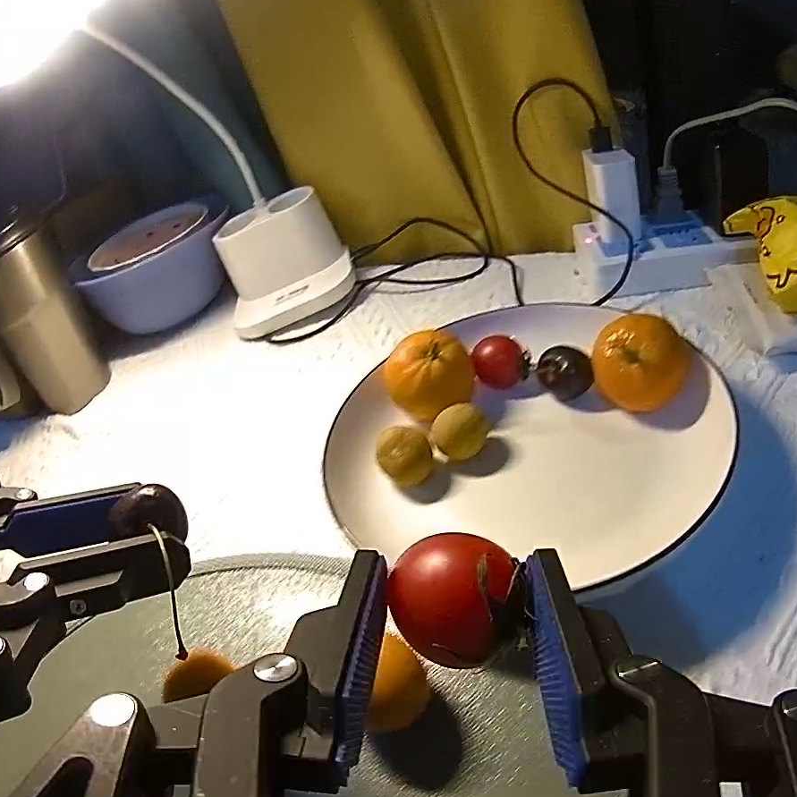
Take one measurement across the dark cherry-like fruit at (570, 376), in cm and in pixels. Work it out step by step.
True size ≈ 2.7 cm
Endpoints: (545, 351), (585, 391)
Size in pixels = √((585 − 545)² + (391 − 351)²) = 57 px
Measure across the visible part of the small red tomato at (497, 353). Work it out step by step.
True size ≈ 2.9 cm
Endpoints: (491, 334), (509, 389)
Size in pixels = √((509 − 491)² + (389 − 334)²) = 58 px
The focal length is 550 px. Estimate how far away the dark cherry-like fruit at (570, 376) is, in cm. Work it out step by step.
Depth = focal length × true size ÷ size in pixels = 550 × 2.7 ÷ 57 = 26.1 cm
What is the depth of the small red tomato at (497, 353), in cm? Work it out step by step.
Depth = focal length × true size ÷ size in pixels = 550 × 2.9 ÷ 58 = 27.5 cm
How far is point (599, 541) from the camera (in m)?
0.20
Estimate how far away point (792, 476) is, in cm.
20.6
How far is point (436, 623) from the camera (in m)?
0.11
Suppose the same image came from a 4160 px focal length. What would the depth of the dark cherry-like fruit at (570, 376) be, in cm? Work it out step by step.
Depth = focal length × true size ÷ size in pixels = 4160 × 2.7 ÷ 57 = 197.1 cm
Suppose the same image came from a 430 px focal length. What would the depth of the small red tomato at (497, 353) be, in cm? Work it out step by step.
Depth = focal length × true size ÷ size in pixels = 430 × 2.9 ÷ 58 = 21.5 cm
